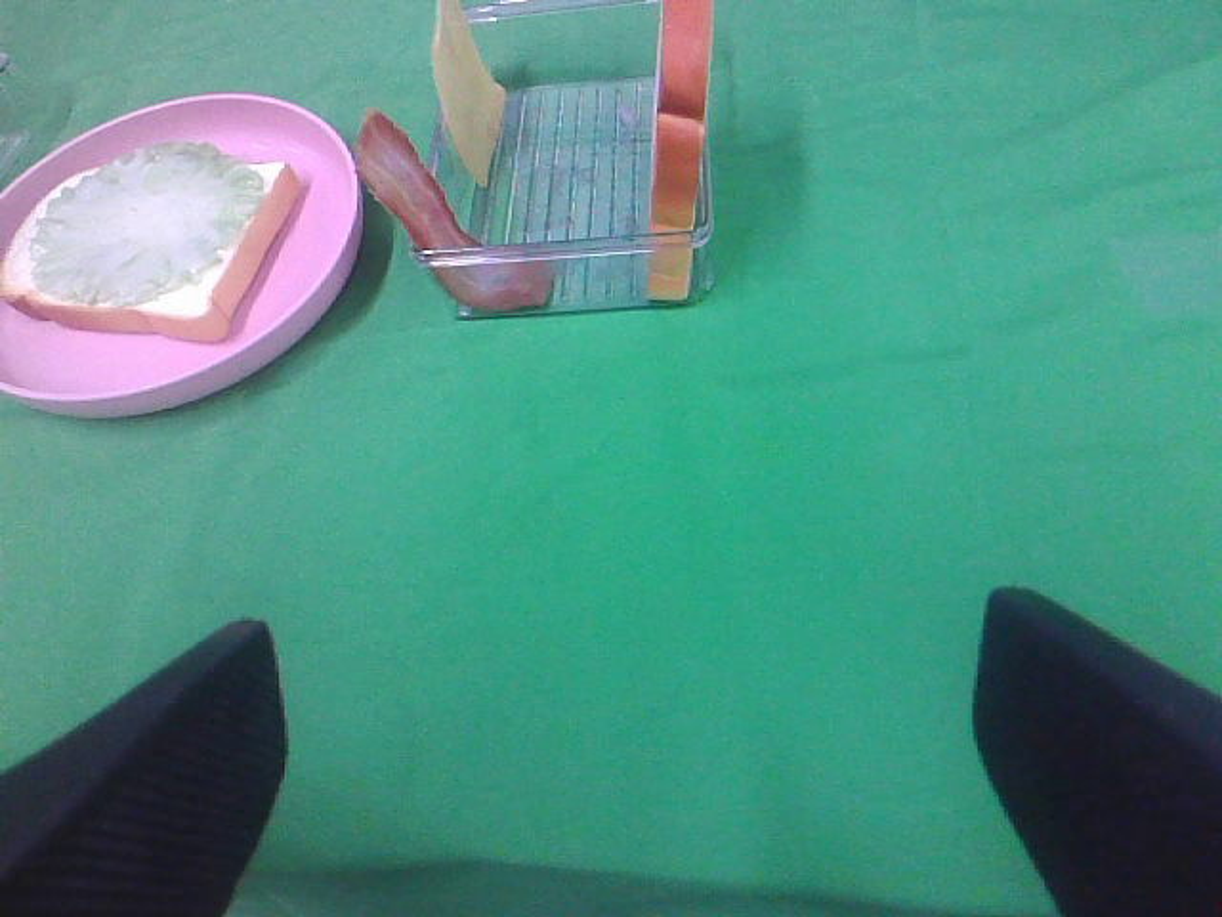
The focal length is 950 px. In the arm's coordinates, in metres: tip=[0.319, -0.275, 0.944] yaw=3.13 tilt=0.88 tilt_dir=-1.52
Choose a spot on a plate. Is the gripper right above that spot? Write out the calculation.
Plate: at (83, 373)
Spot straight below the gripper: (641, 851)
Gap right in the image ≈ -0.253 m
Gap up in the image ≈ 0.209 m
Image right, in the arm's axes = (cos(yaw), sin(yaw)) = (cos(3.13), sin(3.13)) = (-1.000, 0.012)
Image up, in the arm's axes = (-sin(yaw), cos(yaw)) = (-0.012, -1.000)
Move = gap right · image right + gap up · image up = -0.253 · (-1.000, 0.012) + 0.209 · (-0.012, -1.000) = (0.250, -0.212) m
Target = tip + move = (0.319, -0.275) + (0.250, -0.212) = (0.569, -0.487) m
Distance to move = √(0.250² + (-0.212)²) = 0.328 m
Lined up (within 0.02 m)? 0.328 ≥ 0.02, so no
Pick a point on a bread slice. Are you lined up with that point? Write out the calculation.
Bread slice: at (197, 310)
Spot straight below the gripper: (641, 851)
Gap right in the image ≈ -0.196 m
Gap up in the image ≈ 0.229 m
Image right, in the arm's axes = (cos(yaw), sin(yaw)) = (cos(3.13), sin(3.13)) = (-1.000, 0.012)
Image up, in the arm's axes = (-sin(yaw), cos(yaw)) = (-0.012, -1.000)
Move = gap right · image right + gap up · image up = -0.196 · (-1.000, 0.012) + 0.229 · (-0.012, -1.000) = (0.193, -0.231) m
Target = tip + move = (0.319, -0.275) + (0.193, -0.231) = (0.512, -0.506) m
Distance to move = √(0.193² + (-0.231)²) = 0.301 m
Lined up (within 0.02 m)? 0.301 ≥ 0.02, so no
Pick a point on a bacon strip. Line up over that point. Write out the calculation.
Bacon strip: at (392, 170)
Spot straight below the gripper: (641, 851)
Gap right in the image ≈ -0.097 m
Gap up in the image ≈ 0.257 m
Image right, in the arm's axes = (cos(yaw), sin(yaw)) = (cos(3.13), sin(3.13)) = (-1.000, 0.012)
Image up, in the arm's axes = (-sin(yaw), cos(yaw)) = (-0.012, -1.000)
Move = gap right · image right + gap up · image up = -0.097 · (-1.000, 0.012) + 0.257 · (-0.012, -1.000) = (0.094, -0.258) m
Target = tip + move = (0.319, -0.275) + (0.094, -0.258) = (0.413, -0.533) m
Distance to move = √(0.094² + (-0.258)²) = 0.275 m
Lined up to begin with (within 0.02 m)? 0.275 ≥ 0.02, so no
